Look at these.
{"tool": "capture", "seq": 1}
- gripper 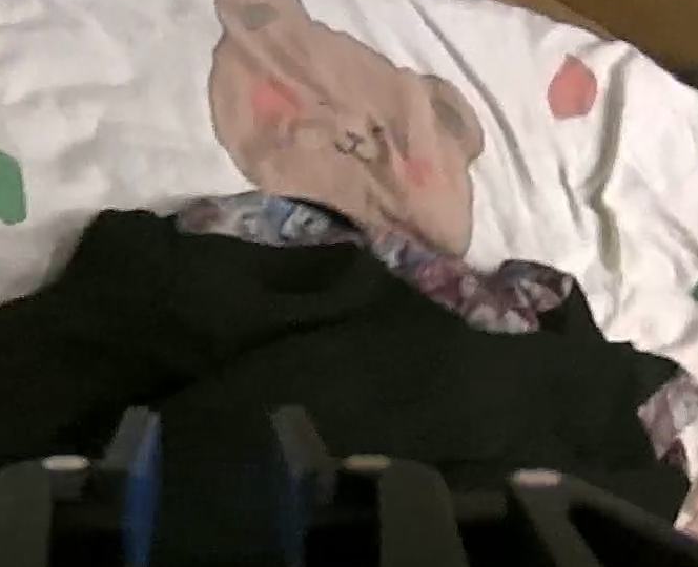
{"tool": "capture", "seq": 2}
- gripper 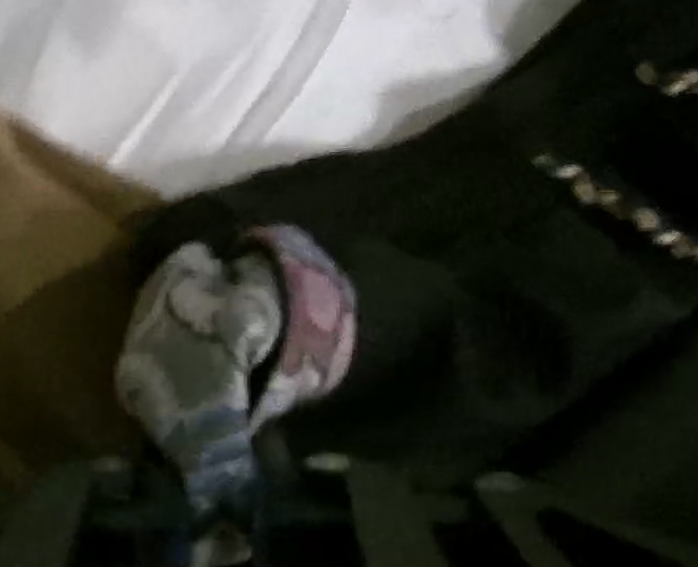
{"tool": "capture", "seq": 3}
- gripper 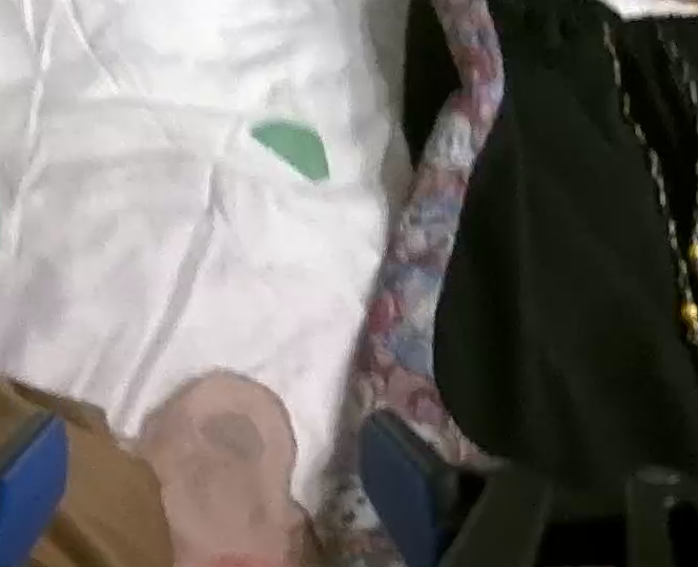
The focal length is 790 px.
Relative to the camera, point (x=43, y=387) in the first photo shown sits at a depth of thirty-three centimetres.
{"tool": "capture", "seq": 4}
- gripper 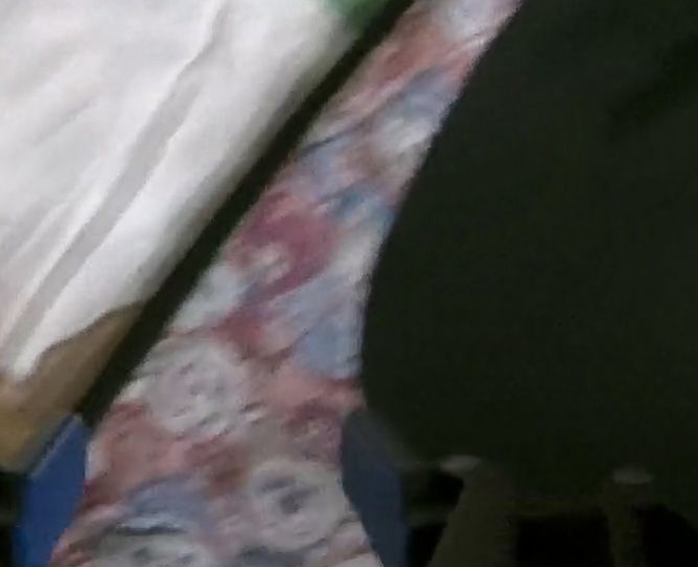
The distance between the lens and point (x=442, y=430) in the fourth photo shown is twenty-eight centimetres.
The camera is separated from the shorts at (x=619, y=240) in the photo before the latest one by fifty centimetres.
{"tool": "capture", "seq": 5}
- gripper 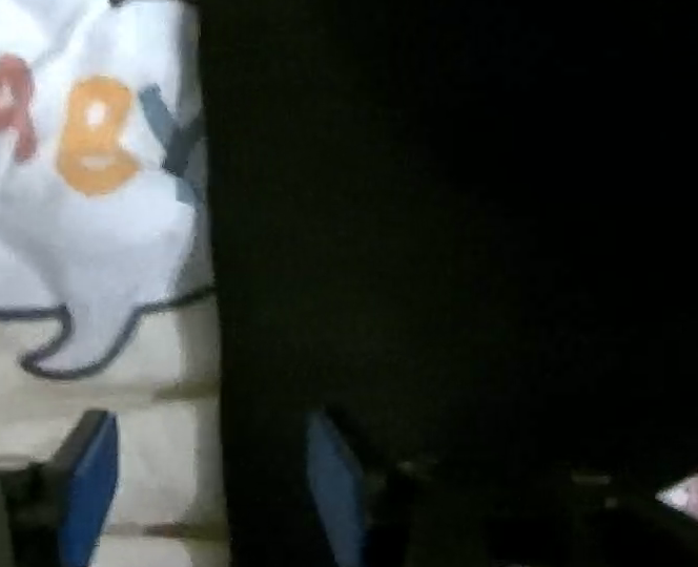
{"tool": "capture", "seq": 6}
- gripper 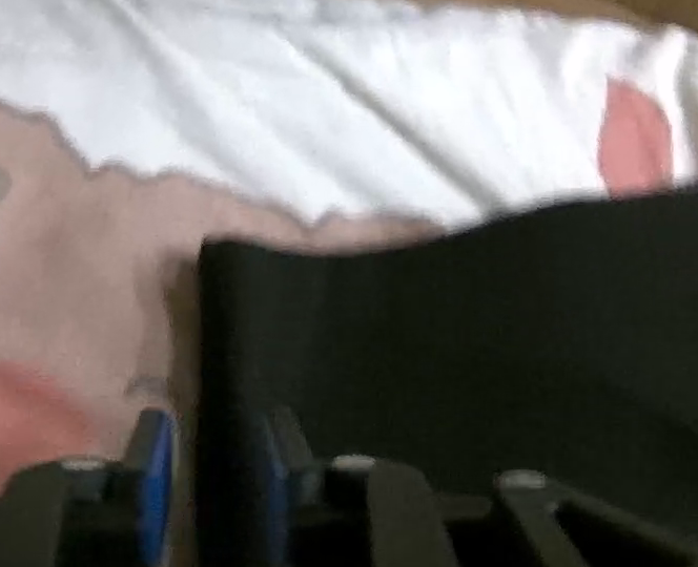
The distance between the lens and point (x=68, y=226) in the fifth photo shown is twenty-one centimetres.
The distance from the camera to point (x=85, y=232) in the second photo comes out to seventeen centimetres.
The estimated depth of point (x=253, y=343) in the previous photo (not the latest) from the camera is twenty-three centimetres.
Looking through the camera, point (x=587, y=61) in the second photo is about twenty-five centimetres away.
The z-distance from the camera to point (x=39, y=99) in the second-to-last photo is twenty-one centimetres.
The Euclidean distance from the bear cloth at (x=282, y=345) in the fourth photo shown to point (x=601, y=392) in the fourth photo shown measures thirteen centimetres.
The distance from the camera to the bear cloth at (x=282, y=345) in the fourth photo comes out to twenty-seven centimetres.
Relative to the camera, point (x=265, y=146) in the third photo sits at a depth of forty-seven centimetres.
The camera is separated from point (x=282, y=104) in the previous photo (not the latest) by twenty-four centimetres.
